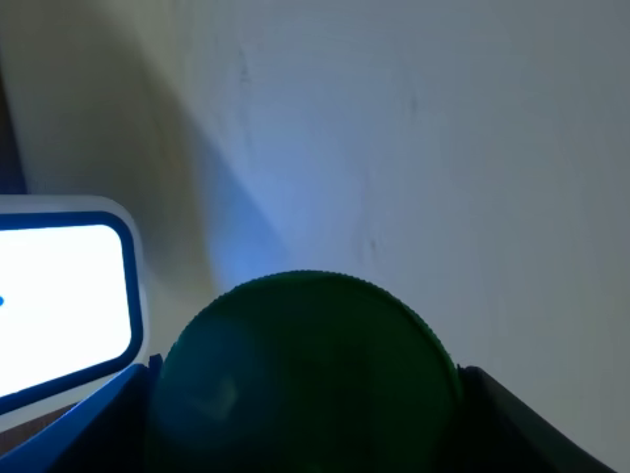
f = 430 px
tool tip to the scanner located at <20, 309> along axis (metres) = 0.07
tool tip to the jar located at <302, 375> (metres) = 0.02
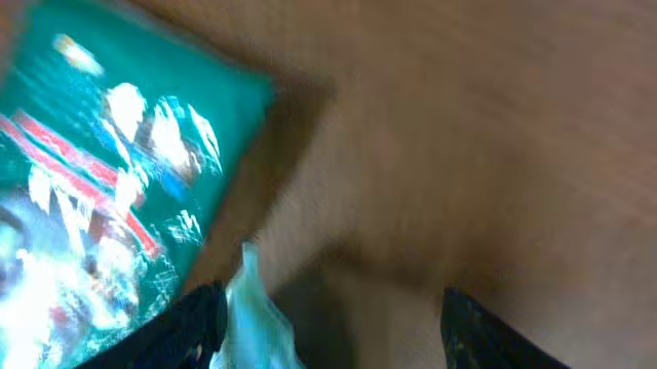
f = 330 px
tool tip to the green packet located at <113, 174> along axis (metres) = 0.04
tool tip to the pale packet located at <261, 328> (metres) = 0.02
